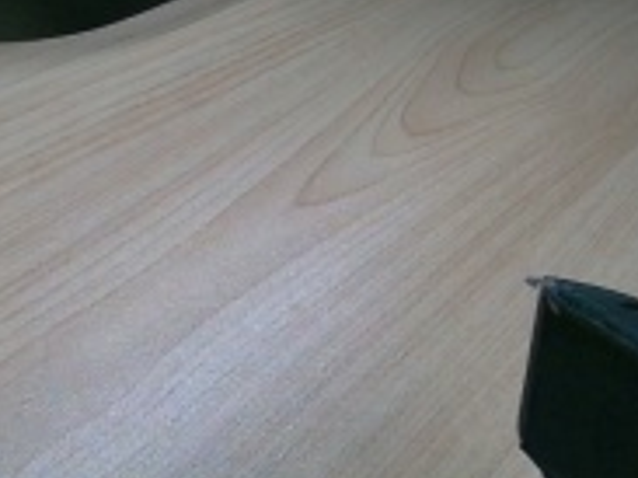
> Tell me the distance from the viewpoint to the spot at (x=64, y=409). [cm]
14.0 cm
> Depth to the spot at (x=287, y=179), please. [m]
0.199 m
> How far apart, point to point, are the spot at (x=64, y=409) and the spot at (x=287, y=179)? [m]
0.086 m
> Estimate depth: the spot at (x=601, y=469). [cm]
8.6 cm
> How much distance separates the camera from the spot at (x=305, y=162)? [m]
0.204 m
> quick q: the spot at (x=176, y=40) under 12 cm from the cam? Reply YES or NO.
NO
